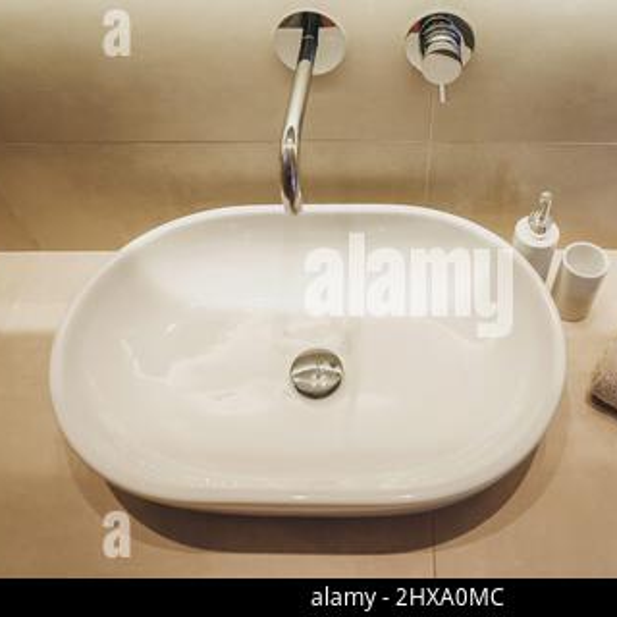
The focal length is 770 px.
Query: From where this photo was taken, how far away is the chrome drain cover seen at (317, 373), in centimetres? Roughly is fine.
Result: 93 centimetres.
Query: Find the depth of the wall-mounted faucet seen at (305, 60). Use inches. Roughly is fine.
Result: 34 inches.
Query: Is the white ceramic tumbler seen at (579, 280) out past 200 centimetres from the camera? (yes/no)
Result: No.
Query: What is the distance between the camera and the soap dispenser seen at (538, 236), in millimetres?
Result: 967 millimetres.
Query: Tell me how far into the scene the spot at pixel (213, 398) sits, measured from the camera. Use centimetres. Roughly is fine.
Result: 91 centimetres.
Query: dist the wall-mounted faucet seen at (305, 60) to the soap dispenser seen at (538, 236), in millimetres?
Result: 353 millimetres.
